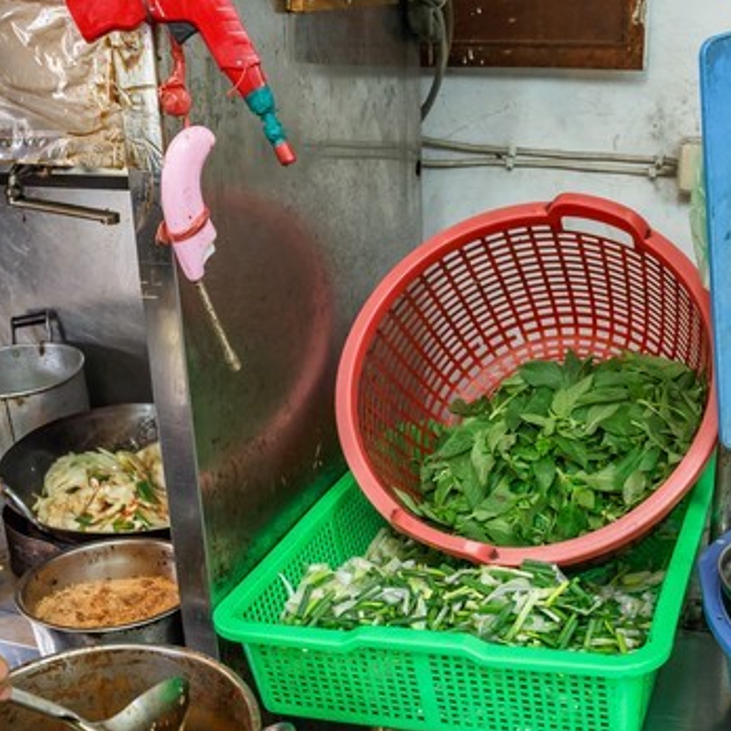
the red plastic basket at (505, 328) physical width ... 0.45m
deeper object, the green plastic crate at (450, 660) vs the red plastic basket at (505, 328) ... the red plastic basket
